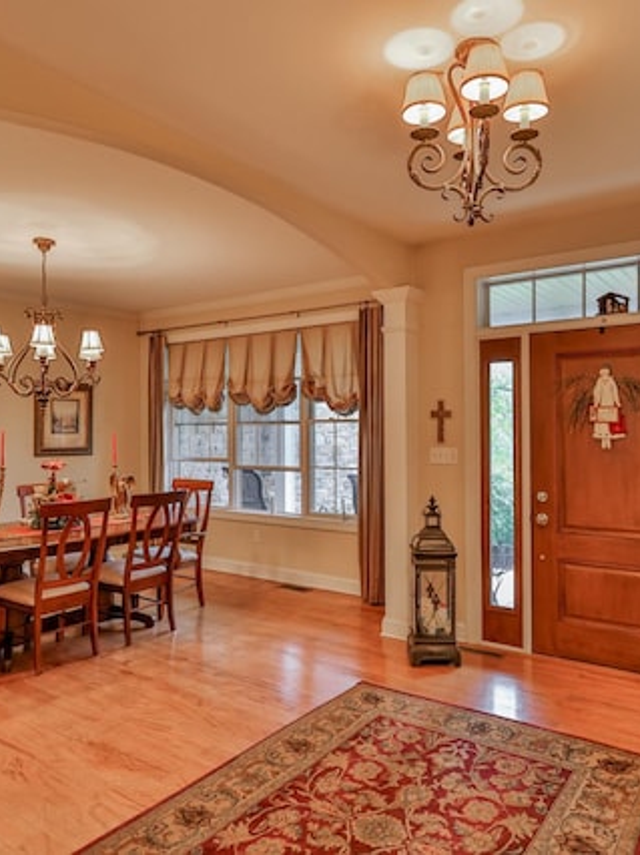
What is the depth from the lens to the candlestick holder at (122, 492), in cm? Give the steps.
Edges: (116, 466), (116, 513)
Real size across the line of sight ≈ 34.6 cm
Size in pixels = 513 - 466 = 47 px
Focal length ≈ 630 px
Depth = focal length * real size / size in pixels = 630 * 34.6 / 47 = 463.8 cm
